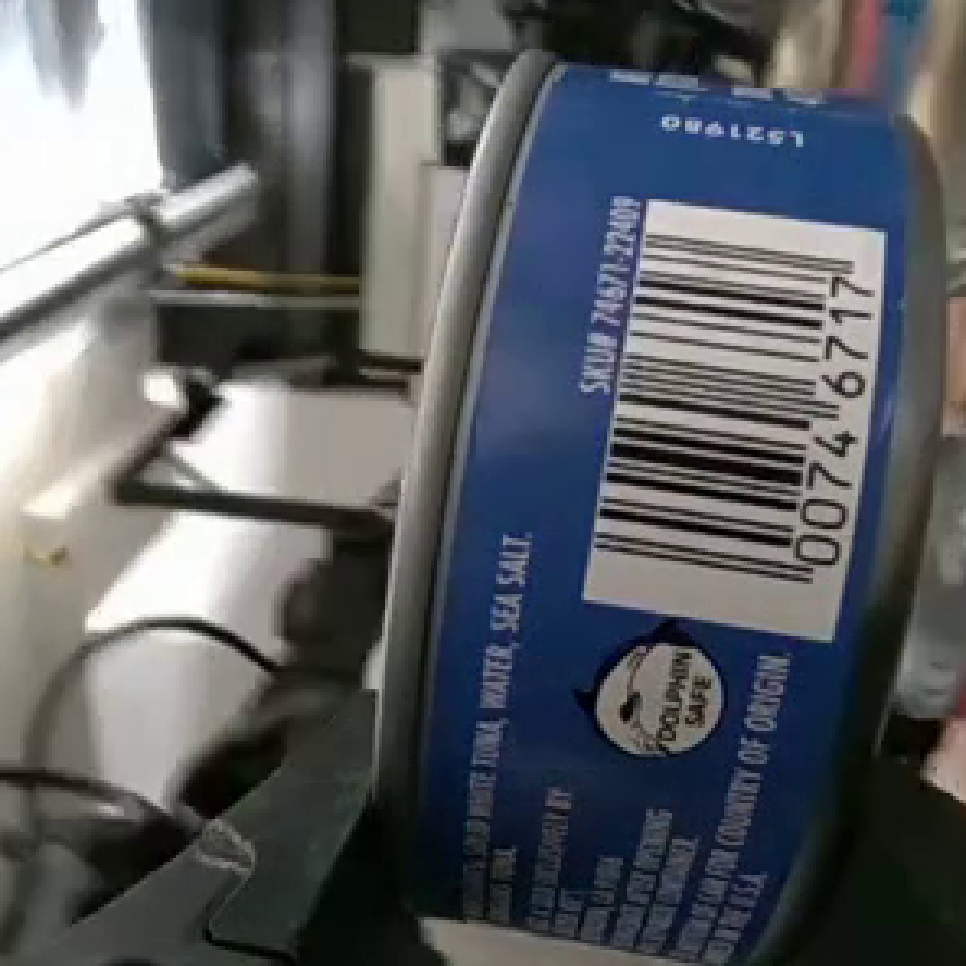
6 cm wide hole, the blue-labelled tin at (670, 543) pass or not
yes
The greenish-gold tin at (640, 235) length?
I don't see the greenish-gold tin anywhere in the frame.
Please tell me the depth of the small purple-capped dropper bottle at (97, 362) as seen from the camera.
I can't spot any small purple-capped dropper bottle.
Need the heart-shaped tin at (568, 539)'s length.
I can't see the heart-shaped tin here.
